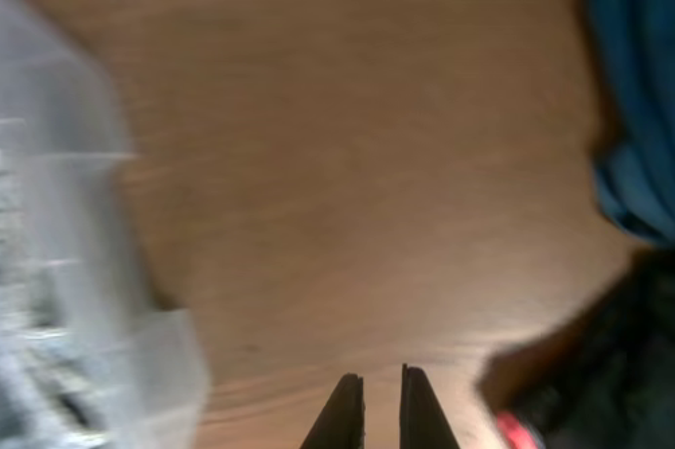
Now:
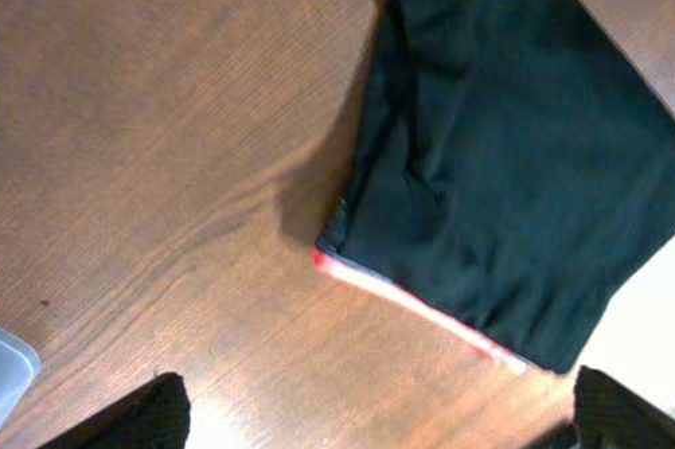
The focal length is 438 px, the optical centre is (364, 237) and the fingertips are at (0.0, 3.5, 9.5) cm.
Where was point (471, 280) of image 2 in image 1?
out of view
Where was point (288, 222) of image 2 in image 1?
[488, 380]
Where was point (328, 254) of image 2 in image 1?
[524, 427]
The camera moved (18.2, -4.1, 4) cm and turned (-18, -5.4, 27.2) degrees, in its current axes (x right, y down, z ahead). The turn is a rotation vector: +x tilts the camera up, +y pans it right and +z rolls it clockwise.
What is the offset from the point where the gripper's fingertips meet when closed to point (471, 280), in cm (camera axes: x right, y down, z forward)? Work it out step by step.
Same point in image 1: out of view, so can't triangulate
Depth by eye ≈ 27.6 cm
Right of the camera = (x − centre x) × depth / focal length = (471 − 364) × 27.6 / 438 = 6.7 cm
Down from the camera = (y − centre y) × depth / focal length = (280 − 237) × 27.6 / 438 = 2.7 cm
Offset = (right, down, depth) − fingertips = (6.7, 2.7, 27.6) − (0.0, 3.5, 9.5) = (6.7, -0.8, 18.1) cm
Between the fingers? no
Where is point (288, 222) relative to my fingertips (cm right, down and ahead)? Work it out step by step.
Same point in image 1: (488, 380)
Lens distortion: small
With the camera's turn undone = (488, 380) rotated by (18, 5.4, -27.2) degrees = (549, 163)
Parallax in x = 549 − 288 = 261 px
Pixels from centre = 549 − 364 = 185 px
Depth = (focal length × move right − pixels from centre × move ahead) / parallax = (438 × 18.2 − 185 × 4) / 261 = (7971.6 − 740) / 261 = 7231.6 / 261 = 27.7 cm
Right of the camera = (x − centre x) × depth / focal length = (288 − 364) × 27.7 / 438 = -4.8 cm
Down from the camera = (y − centre y) × depth / focal length = (222 − 237) × 27.7 / 438 = -0.9 cm
Offset = (right, down, depth) − fingertips = (-4.8, -0.9, 27.7) − (0.0, 3.5, 9.5) = (-4.8, -4.4, 18.2) cm
Between the fingers? no
